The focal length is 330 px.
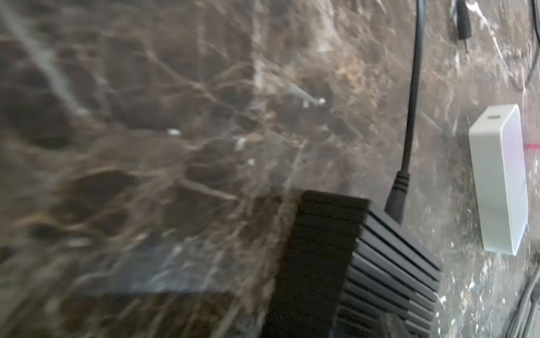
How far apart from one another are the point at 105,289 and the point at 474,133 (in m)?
0.246

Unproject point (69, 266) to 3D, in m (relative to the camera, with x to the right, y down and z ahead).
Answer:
(-0.040, 0.018, 0.075)

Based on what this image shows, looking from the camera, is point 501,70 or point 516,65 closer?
point 501,70

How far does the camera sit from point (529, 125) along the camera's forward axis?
15.30 inches

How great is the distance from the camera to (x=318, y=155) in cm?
12.3

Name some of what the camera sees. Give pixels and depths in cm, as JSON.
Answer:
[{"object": "white box", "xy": [497, 178], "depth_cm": 22.7}]

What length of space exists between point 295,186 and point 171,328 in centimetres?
5.2

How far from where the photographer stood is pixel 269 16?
4.15 inches

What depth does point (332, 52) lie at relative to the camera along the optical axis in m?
0.126

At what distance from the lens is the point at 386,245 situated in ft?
0.337

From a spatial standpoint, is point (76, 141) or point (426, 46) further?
point (426, 46)

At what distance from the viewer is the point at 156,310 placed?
0.285ft

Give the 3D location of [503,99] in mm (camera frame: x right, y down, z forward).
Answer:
(235, -65, 299)

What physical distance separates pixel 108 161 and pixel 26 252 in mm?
21

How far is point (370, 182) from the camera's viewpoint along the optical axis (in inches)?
5.76

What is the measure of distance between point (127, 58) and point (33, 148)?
0.025 metres

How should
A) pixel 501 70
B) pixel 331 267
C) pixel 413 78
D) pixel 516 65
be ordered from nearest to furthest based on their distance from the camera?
pixel 331 267
pixel 413 78
pixel 501 70
pixel 516 65

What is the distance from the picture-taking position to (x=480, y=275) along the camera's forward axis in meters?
0.254
